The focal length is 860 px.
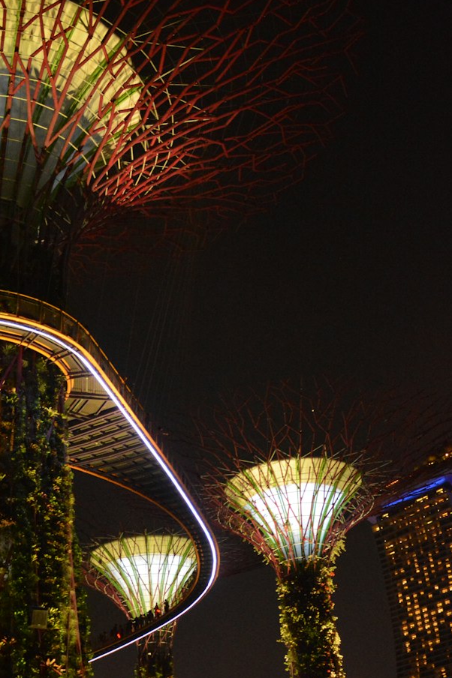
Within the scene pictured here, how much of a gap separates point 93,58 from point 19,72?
1.87 m

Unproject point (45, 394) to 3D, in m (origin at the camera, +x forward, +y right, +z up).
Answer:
(18.83, -3.99, -1.22)

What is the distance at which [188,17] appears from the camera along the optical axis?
17543mm

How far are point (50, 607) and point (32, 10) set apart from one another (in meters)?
13.5

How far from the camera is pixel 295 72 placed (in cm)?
1972

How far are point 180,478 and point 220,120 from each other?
12.0m

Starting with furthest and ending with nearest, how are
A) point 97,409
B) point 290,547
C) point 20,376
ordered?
point 290,547 > point 97,409 > point 20,376

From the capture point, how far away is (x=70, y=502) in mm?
18641

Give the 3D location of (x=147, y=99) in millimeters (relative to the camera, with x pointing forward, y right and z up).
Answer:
(19836, -1826, 5580)

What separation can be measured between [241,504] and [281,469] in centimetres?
221

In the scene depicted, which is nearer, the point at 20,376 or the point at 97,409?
the point at 20,376

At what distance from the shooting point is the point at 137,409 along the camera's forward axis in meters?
22.6

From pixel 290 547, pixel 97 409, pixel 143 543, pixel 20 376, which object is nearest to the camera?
pixel 20 376

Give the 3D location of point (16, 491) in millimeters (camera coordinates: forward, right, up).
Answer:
(17384, -4283, -3118)

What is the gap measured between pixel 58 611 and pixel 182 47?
12.9 meters

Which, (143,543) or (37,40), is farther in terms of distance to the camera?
(143,543)

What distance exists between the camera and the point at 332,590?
104ft

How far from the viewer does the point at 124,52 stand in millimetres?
18771

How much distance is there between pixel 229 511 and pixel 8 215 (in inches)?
748

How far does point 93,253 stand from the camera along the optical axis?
27.8 meters

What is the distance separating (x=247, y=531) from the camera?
34110 millimetres

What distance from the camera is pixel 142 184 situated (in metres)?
21.7

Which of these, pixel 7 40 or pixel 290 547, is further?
pixel 290 547
